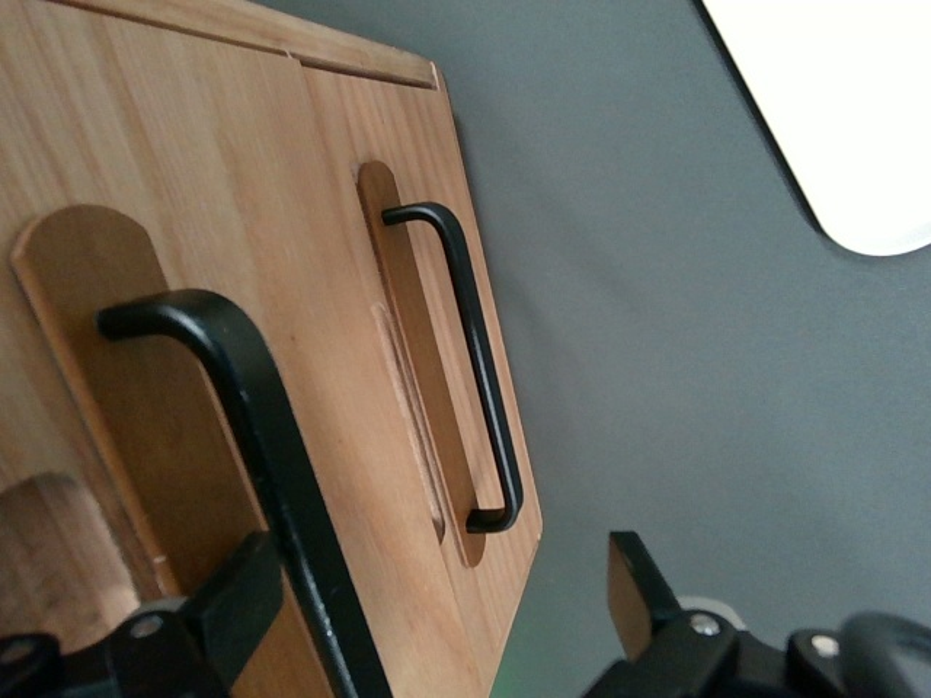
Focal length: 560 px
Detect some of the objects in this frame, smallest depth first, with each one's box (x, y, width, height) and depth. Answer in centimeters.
- wooden cabinet: [0, 0, 541, 697], 16.8 cm
- white panel: [704, 0, 227, 256], 28.8 cm

